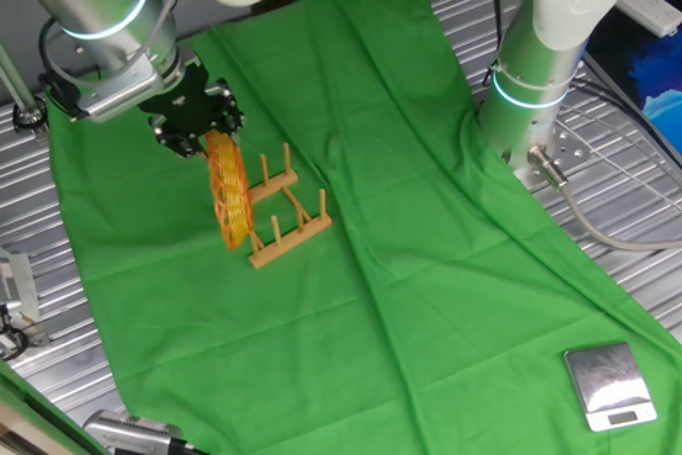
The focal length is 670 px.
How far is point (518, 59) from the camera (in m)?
1.015
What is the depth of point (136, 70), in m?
0.712
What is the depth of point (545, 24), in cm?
92.8
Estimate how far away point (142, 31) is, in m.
0.675
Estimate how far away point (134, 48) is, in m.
0.685
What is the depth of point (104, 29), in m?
0.648
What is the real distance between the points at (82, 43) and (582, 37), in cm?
67.1
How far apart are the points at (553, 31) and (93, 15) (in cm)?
61.2
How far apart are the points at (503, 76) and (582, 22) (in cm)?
16.3
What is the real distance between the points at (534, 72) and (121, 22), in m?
0.618
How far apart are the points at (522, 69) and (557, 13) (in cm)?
12.4
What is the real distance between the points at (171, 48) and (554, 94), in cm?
61.8
